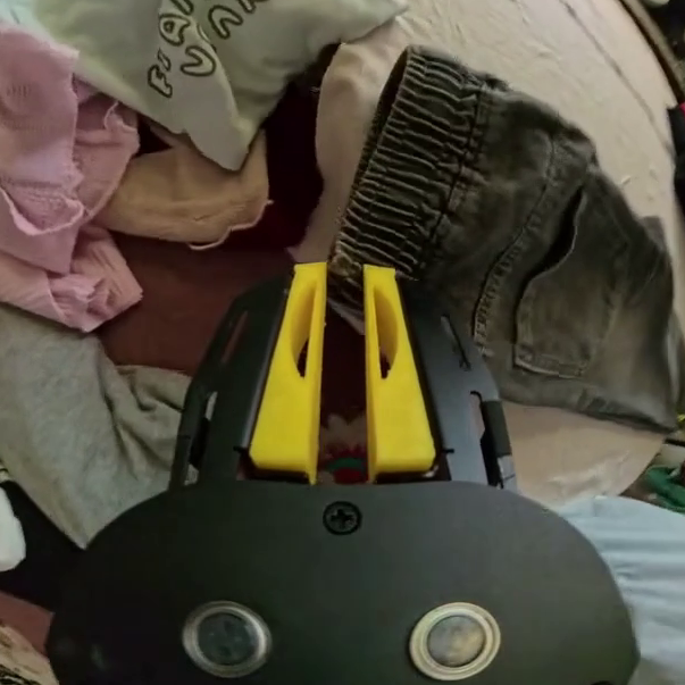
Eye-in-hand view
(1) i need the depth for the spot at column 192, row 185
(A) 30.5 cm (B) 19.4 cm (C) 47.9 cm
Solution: (A) 30.5 cm
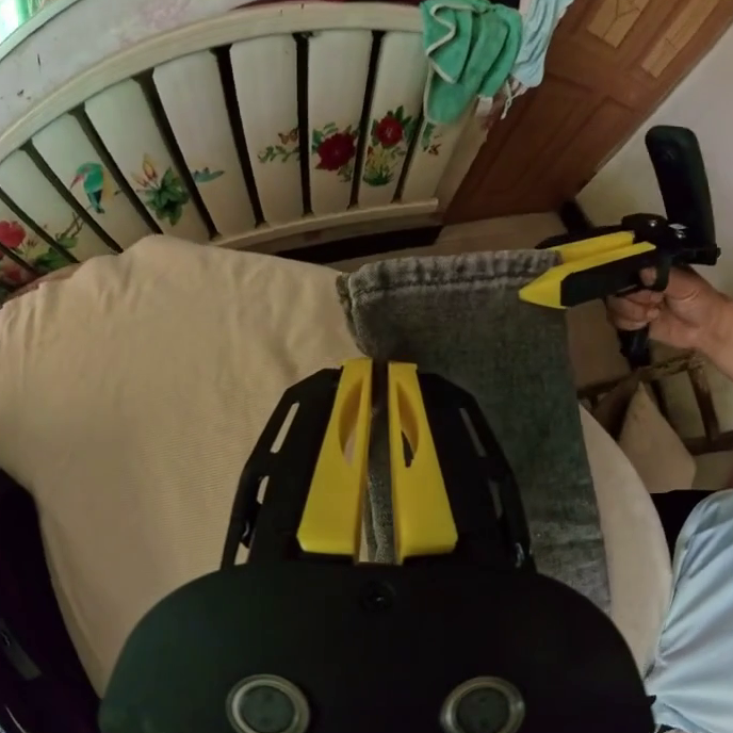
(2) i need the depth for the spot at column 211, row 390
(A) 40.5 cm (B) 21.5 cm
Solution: (B) 21.5 cm
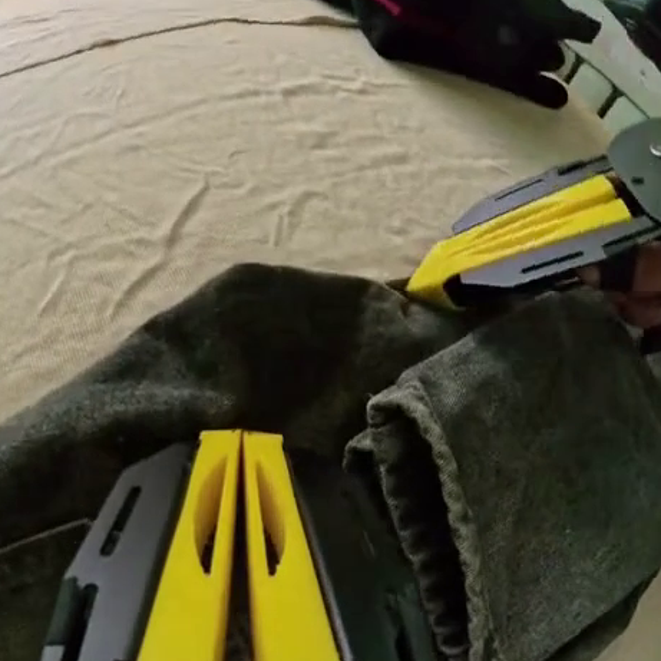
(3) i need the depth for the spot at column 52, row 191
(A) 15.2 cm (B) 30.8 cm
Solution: (B) 30.8 cm
